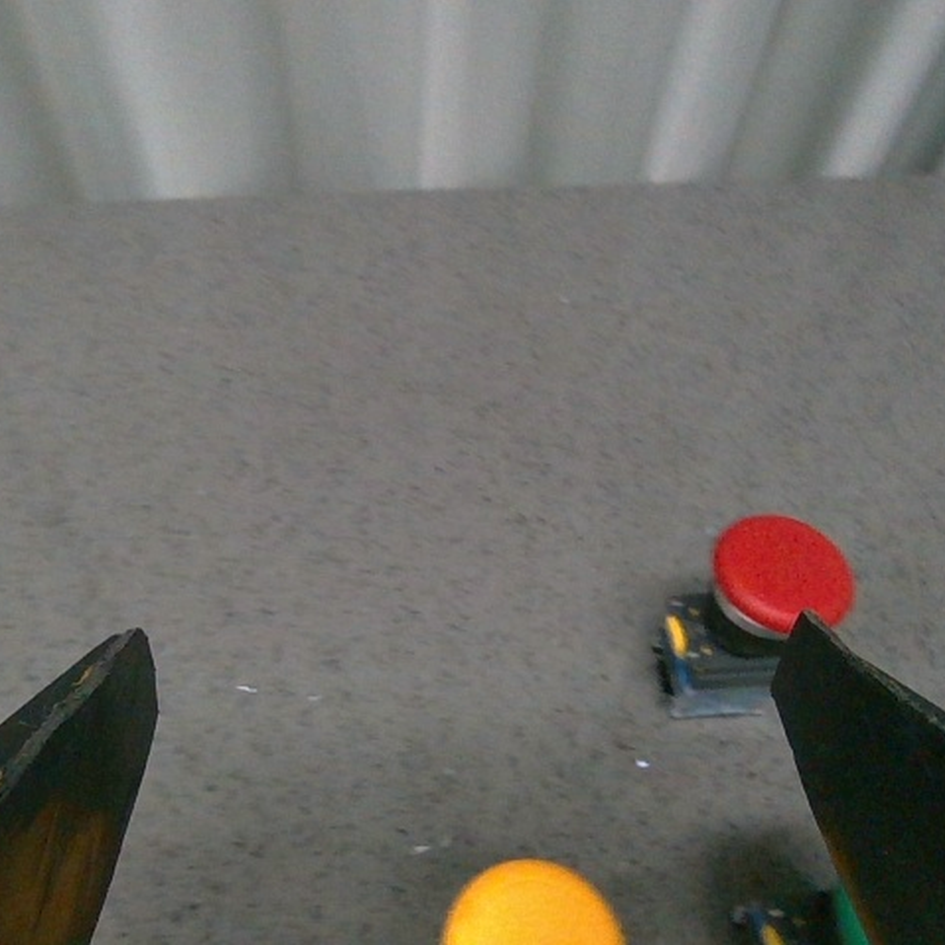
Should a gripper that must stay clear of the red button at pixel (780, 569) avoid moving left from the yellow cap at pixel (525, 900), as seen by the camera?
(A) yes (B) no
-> (B)
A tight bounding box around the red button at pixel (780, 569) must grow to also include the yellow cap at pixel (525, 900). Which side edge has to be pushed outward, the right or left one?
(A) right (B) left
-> (B)
